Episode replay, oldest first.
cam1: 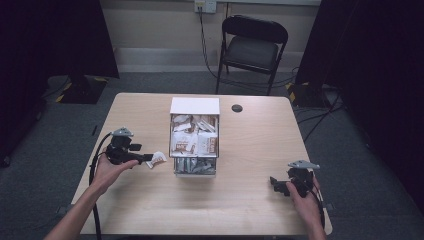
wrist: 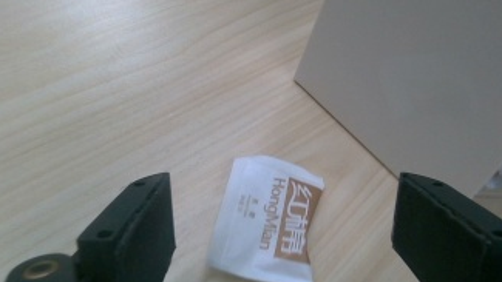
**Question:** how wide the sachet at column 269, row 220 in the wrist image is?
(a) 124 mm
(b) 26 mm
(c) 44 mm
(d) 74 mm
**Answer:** (c)

